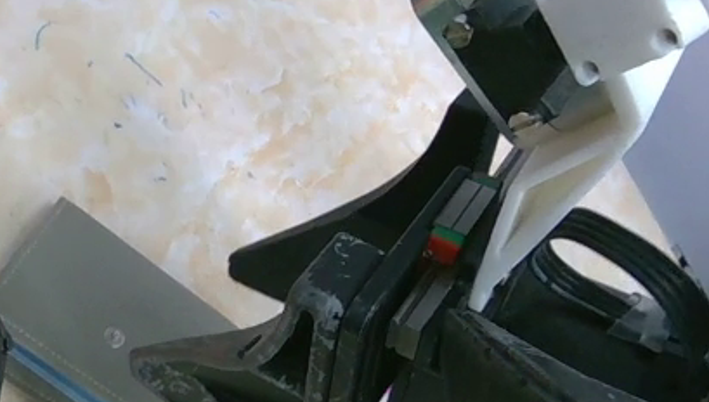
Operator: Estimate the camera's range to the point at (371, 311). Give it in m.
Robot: 0.147
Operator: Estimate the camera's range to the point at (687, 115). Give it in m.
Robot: 0.661
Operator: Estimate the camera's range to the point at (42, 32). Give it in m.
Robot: 0.352
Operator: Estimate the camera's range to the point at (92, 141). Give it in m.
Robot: 0.347
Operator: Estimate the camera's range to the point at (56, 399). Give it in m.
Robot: 0.278
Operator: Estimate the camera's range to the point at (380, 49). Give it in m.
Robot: 0.506
